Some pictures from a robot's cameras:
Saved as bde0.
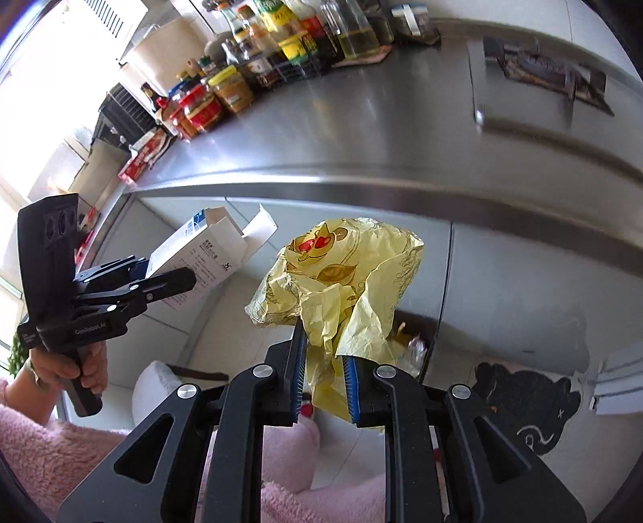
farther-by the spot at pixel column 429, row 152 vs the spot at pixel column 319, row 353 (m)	0.074
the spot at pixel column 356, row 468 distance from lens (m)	0.676
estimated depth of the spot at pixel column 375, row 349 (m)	0.085
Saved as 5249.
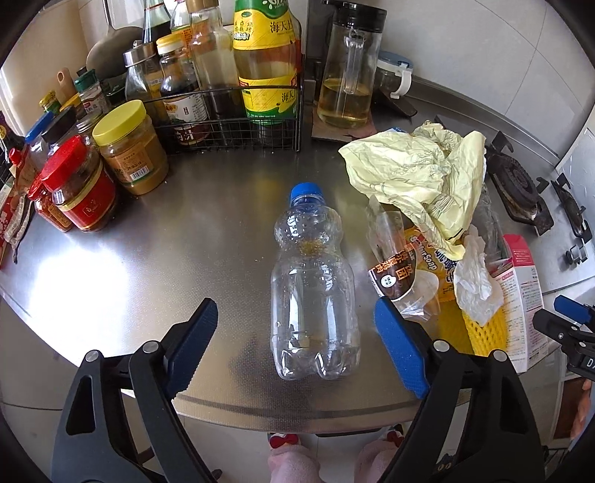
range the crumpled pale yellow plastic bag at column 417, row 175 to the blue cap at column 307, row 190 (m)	0.102
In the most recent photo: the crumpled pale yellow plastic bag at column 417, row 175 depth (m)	0.182
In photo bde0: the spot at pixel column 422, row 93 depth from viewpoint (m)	0.228
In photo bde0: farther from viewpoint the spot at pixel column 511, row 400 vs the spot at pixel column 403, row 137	spot at pixel column 511, row 400
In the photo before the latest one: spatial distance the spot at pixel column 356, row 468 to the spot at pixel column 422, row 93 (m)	1.060
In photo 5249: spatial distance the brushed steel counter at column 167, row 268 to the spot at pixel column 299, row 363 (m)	0.159
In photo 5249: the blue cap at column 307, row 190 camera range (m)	0.197
